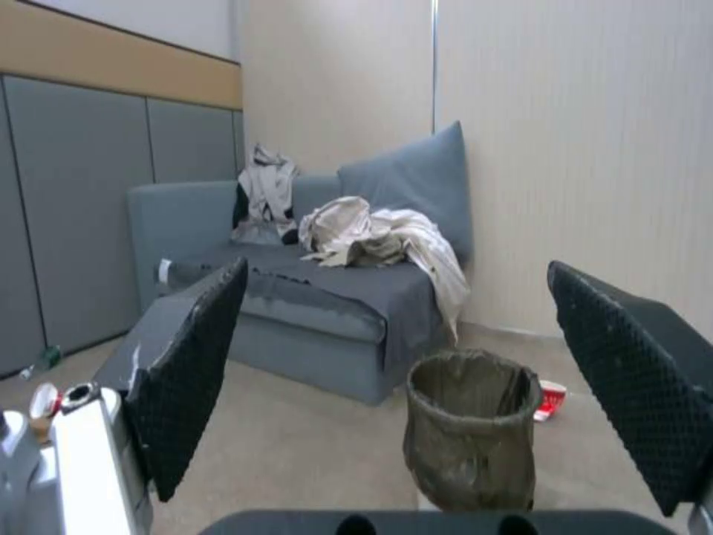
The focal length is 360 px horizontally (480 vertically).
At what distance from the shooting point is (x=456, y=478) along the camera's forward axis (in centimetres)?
59.5

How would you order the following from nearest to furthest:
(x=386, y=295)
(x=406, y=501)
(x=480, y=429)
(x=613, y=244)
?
(x=480, y=429) → (x=406, y=501) → (x=386, y=295) → (x=613, y=244)

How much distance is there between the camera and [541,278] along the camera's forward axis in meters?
1.552

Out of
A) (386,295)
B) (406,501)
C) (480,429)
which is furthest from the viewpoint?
(386,295)

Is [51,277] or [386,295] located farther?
[51,277]

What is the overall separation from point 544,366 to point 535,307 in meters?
0.292

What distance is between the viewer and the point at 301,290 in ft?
4.024

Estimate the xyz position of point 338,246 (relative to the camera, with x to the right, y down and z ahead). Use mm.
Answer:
(-83, -82, 1589)

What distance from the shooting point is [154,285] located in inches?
67.74

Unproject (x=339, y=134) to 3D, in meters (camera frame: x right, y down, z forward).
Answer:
(-0.100, -0.551, 1.965)

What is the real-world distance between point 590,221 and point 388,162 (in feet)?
2.778

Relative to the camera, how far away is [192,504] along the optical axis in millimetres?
810

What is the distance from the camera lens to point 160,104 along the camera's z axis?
1.885 m

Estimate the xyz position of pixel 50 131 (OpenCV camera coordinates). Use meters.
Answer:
(-1.282, -0.440, 1.512)

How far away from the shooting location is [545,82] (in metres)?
1.457

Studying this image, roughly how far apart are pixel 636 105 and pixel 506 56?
0.490 metres

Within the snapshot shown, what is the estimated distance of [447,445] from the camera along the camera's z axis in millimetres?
598

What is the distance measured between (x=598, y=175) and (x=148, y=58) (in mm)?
2088

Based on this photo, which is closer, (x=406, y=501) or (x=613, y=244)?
(x=406, y=501)

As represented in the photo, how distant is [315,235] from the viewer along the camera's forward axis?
169.6cm

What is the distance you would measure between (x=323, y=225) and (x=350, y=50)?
73.8 centimetres

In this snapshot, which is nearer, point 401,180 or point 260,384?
point 260,384

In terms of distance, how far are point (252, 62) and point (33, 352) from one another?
5.144ft
